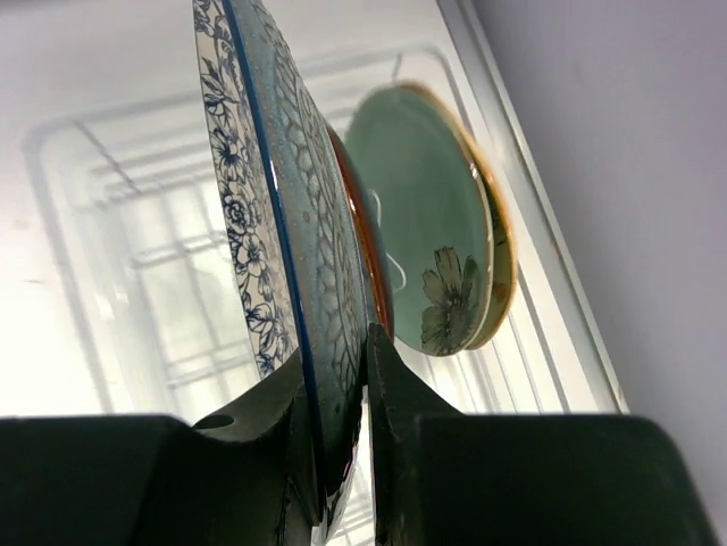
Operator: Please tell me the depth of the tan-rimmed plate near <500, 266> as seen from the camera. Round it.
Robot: Somewhere near 26 centimetres.
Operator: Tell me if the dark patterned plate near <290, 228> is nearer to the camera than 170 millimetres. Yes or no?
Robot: yes
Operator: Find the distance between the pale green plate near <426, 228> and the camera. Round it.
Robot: The pale green plate near <426, 228> sits about 32 centimetres away.
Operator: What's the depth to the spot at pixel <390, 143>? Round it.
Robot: About 32 centimetres from the camera.
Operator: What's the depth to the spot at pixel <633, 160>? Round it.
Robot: I'd estimate 38 centimetres.
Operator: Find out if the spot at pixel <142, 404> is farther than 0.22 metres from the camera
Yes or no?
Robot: yes
